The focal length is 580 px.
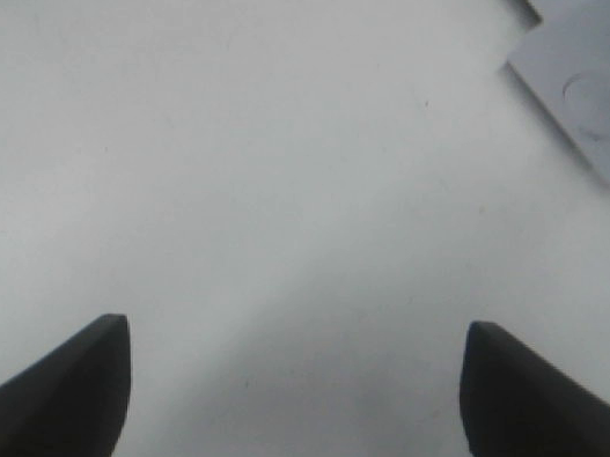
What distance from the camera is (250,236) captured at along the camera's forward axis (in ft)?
0.877

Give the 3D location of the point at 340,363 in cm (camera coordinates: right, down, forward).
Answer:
(1.6, 6.2, 26.7)

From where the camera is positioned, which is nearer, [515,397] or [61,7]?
[515,397]

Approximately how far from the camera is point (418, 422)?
270 mm

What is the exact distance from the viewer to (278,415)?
0.261m

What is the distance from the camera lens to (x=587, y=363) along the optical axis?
294mm

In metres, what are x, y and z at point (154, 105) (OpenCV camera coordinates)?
(-0.071, -0.058, 0.271)

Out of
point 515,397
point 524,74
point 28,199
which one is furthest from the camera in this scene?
point 524,74

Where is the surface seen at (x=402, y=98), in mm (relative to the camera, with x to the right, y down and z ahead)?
(49, -66, 292)

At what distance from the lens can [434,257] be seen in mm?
284

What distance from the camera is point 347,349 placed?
0.268 meters

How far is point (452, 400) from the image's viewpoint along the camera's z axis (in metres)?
0.277

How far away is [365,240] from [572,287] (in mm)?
113

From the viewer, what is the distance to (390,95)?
291mm

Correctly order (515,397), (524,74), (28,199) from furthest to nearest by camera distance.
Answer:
(524,74)
(28,199)
(515,397)

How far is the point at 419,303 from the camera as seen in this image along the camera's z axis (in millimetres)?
279

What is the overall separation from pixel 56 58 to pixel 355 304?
180 millimetres

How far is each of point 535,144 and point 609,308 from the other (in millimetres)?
93

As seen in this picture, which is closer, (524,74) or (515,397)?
(515,397)

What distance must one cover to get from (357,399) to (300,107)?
0.460ft

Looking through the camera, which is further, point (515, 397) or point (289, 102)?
point (289, 102)

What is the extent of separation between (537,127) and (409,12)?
9.4 centimetres

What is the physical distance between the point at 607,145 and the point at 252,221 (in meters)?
0.188
